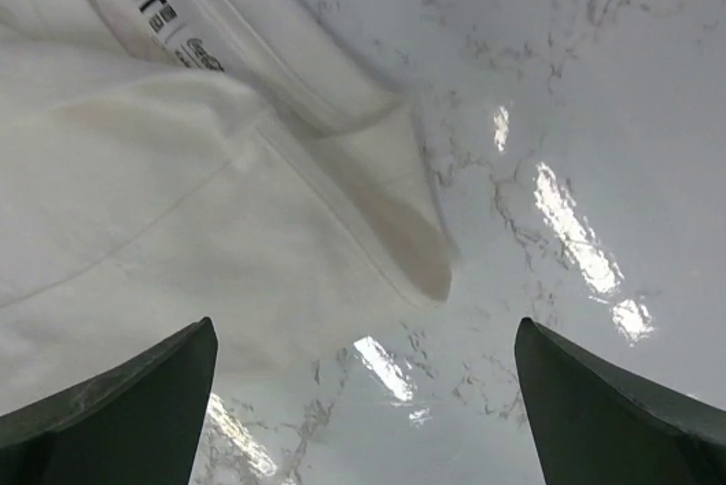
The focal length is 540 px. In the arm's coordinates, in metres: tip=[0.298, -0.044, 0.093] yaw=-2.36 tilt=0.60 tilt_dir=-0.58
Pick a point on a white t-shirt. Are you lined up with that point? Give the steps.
White t-shirt: at (128, 197)
Going straight down, the gripper lands at: (392, 259)
Gap right in the image ~ -0.115 m
Gap up in the image ~ 0.024 m
Image right, in the arm's axes = (cos(yaw), sin(yaw)) = (cos(-2.36), sin(-2.36)) = (-0.710, -0.704)
Image up, in the arm's axes = (-sin(yaw), cos(yaw)) = (0.704, -0.710)
Move = gap right * image right + gap up * image up = -0.115 * (-0.710, -0.704) + 0.024 * (0.704, -0.710) = (0.099, 0.064) m
Goal = tip + move = (0.298, -0.044) + (0.099, 0.064) = (0.397, 0.020) m
Distance to move = sqrt(0.099**2 + 0.064**2) = 0.118 m
Lined up (within 0.02 m)? 0.118 >= 0.02, so no
